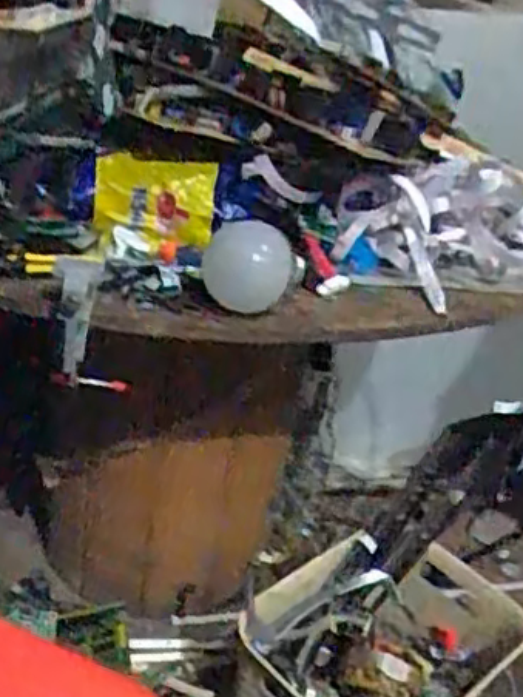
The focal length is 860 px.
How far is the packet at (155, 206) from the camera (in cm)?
71.5
